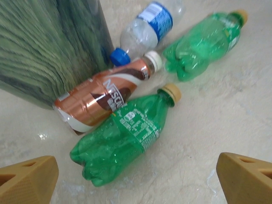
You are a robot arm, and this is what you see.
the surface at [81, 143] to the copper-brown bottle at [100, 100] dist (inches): 2.2
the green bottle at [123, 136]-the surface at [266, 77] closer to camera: green bottle at [123, 136]
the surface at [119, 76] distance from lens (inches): 8.7
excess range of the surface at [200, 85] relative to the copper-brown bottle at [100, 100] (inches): 1.7
